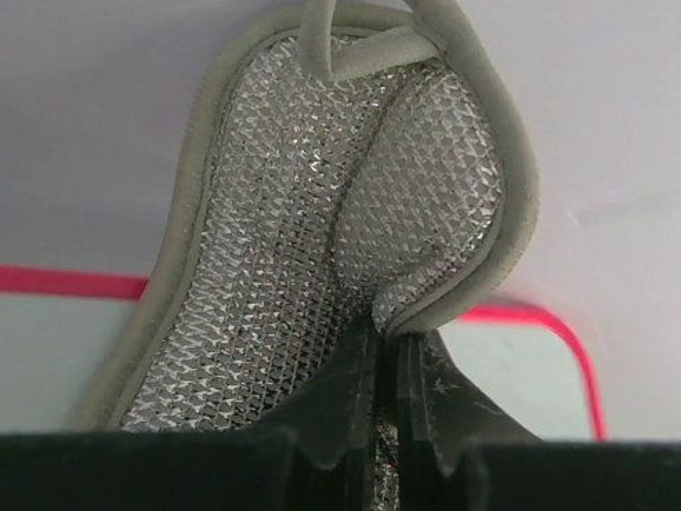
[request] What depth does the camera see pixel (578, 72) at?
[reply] 5.3 inches from the camera.
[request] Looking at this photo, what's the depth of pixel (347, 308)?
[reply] That's 5.4 inches.
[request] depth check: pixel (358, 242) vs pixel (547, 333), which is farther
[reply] Pixel (547, 333) is more distant.
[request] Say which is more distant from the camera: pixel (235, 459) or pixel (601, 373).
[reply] Pixel (601, 373) is further away.
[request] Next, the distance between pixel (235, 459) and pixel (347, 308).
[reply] About 4.1 inches apart.
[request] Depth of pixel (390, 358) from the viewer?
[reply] About 4.3 inches from the camera.
